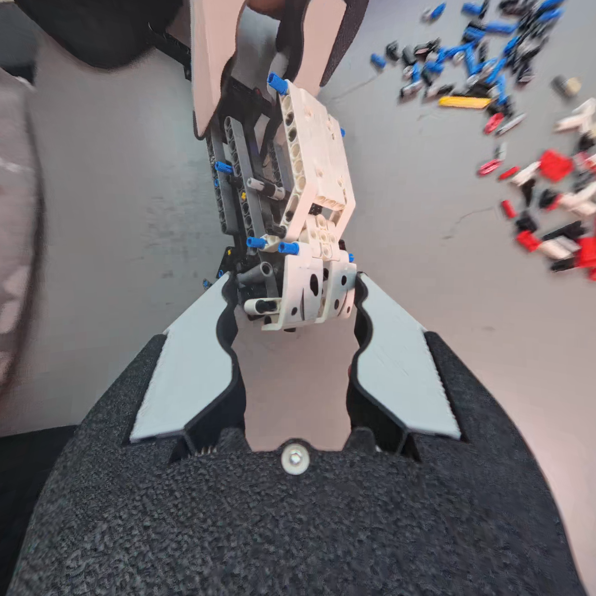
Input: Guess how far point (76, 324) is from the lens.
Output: ~8.8 inches.
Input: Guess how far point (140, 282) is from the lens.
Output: ~8.8 inches.
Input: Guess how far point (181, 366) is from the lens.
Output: ~3.0 inches.
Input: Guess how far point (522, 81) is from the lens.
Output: ~8.3 inches.
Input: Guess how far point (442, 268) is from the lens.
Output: ~8.1 inches.
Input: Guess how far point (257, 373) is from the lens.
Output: ~8.2 inches.
